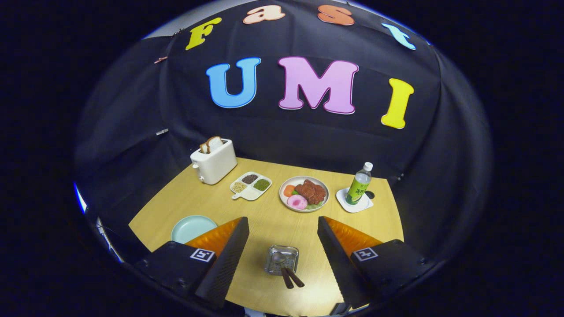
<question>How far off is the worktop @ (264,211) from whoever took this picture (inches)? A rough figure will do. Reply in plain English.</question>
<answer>Relative to the camera, the worktop @ (264,211) sits at a depth of 20 inches.</answer>
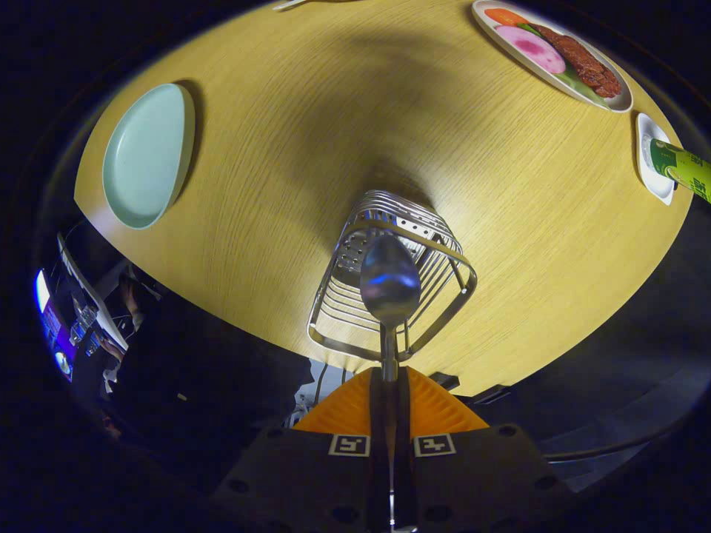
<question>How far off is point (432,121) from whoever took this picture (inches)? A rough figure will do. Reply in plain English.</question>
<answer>Relative to the camera, point (432,121) sits at a depth of 6 inches.</answer>
